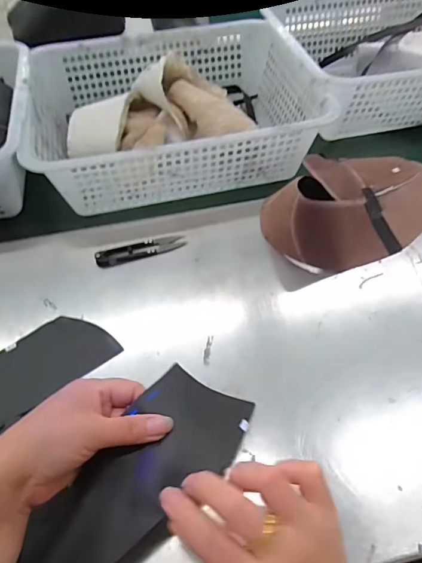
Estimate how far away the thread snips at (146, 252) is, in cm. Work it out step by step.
Edge pixels: (96, 261), (185, 240)
Physical size ≈ 10.6 cm
Size in pixels = √((185 - 96)² + (261 - 240)²) = 91 px
Focal length ≈ 430 px
Distance from the camera = focal length · physical size / size in pixels = 430 · 10.6 / 91 = 50.1 cm
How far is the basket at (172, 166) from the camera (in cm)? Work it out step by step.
Edge pixels: (16, 154), (338, 109)
Physical size ≈ 46.8 cm
Size in pixels = √((338 - 16)² + (154 - 109)²) = 325 px
Distance from the camera = focal length · physical size / size in pixels = 430 · 46.8 / 325 = 61.9 cm
